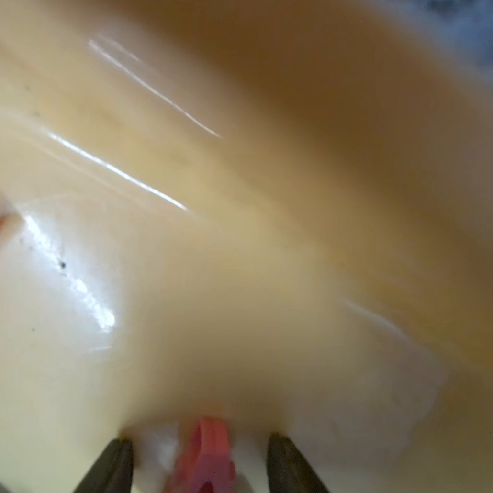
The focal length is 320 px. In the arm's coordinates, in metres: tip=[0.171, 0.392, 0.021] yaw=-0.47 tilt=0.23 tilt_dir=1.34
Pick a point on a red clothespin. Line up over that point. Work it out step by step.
Red clothespin: pixel (205, 491)
Where the gripper would land: (203, 455)
Error right in the image ~ 0.001 m
Error up in the image ~ -0.002 m
Image right, in the arm's axes = (cos(yaw), sin(yaw)) = (cos(-0.47), sin(-0.47)) = (0.892, -0.453)
Image up, in the arm's axes = (-sin(yaw), cos(yaw)) = (0.453, 0.892)
Move = error right * image right + error up * image up = 0.001 * (0.892, -0.453) + (-0.002) * (0.453, 0.892) = (0.000, -0.002) m
Target = tip + move = (0.171, 0.392) + (0.000, -0.002) = (0.171, 0.390) m
Length of the move = sqrt(0.000**2 + (-0.002)**2) = 0.002 m
Lined up before the move (within 0.02 m)? 0.002 < 0.02, so yes
